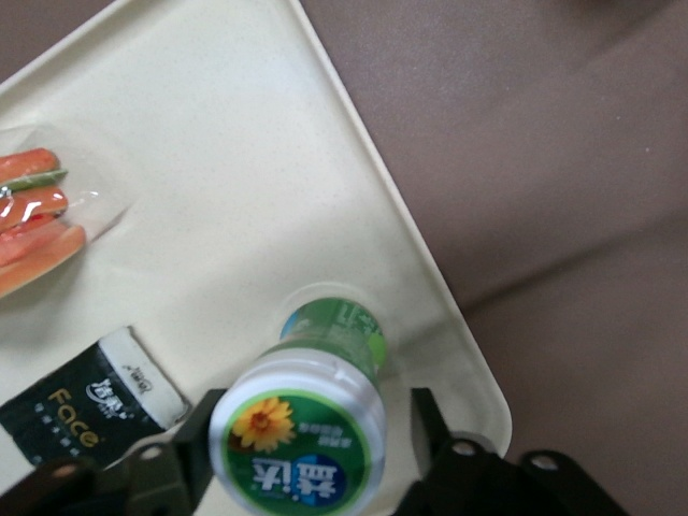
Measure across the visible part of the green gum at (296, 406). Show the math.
Real size ≈ 5.2 cm
Edges: (215, 406), (383, 406)
Apparent size = 383 − 215 = 168 px
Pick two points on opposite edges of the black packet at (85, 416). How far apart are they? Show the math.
Real size ≈ 7.5 cm
Edges: (25, 457), (158, 368)
Apparent size = √((158 − 25)² + (457 − 368)²) = 160 px
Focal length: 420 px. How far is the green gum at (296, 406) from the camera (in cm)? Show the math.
Depth = focal length × real size ÷ apparent size = 420 × 5.2 ÷ 168 = 13.0 cm
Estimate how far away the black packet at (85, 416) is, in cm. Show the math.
Depth = focal length × real size ÷ apparent size = 420 × 7.5 ÷ 160 = 19.7 cm
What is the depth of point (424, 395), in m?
0.136
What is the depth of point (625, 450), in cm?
19.9
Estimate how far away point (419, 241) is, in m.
0.187
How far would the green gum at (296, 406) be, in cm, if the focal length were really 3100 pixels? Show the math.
Depth = focal length × real size ÷ apparent size = 3100 × 5.2 ÷ 168 = 96.0 cm
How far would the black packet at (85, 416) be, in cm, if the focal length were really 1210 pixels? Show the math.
Depth = focal length × real size ÷ apparent size = 1210 × 7.5 ÷ 160 = 56.7 cm
